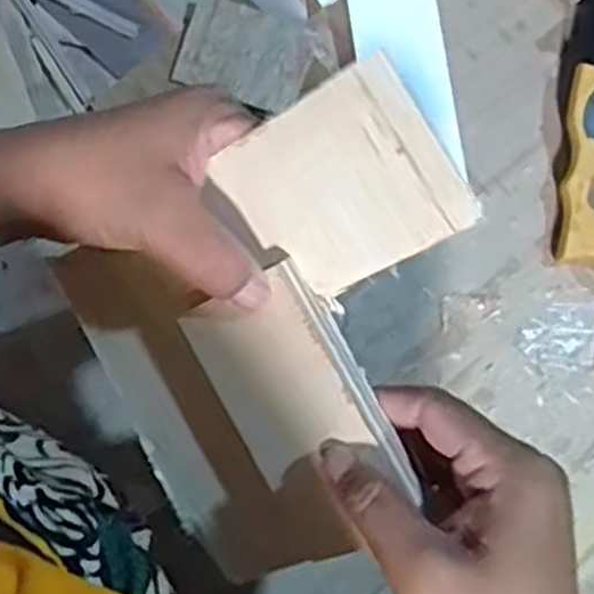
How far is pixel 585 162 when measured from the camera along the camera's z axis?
1.868 ft

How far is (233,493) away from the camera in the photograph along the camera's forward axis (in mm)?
381

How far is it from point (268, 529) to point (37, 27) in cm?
41.1

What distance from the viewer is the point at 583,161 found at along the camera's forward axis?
0.57 meters

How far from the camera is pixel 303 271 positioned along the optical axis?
1.082 ft

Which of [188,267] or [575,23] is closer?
[188,267]

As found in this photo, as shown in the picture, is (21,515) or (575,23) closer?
(21,515)

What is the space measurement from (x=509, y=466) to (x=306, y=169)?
0.420 feet

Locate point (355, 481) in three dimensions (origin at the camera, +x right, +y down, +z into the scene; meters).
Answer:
(0.020, 0.066, 0.316)

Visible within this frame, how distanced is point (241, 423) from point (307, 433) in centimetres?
3.1

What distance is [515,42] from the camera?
62.1cm

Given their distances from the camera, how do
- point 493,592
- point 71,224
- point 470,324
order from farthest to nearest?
point 470,324
point 71,224
point 493,592

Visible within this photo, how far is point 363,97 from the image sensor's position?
11.65 inches

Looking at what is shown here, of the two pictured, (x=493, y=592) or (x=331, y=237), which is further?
(x=331, y=237)

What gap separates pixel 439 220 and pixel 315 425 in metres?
0.09

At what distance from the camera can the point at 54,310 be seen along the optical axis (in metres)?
0.56

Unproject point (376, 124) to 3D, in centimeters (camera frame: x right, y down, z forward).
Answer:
(2.8, -6.1, 29.8)

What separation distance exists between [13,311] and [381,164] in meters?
0.34

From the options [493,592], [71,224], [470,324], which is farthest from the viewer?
[470,324]

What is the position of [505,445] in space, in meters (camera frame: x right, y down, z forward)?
(0.075, 0.053, 0.321)

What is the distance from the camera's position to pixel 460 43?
0.61m

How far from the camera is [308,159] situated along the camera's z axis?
31.3 centimetres
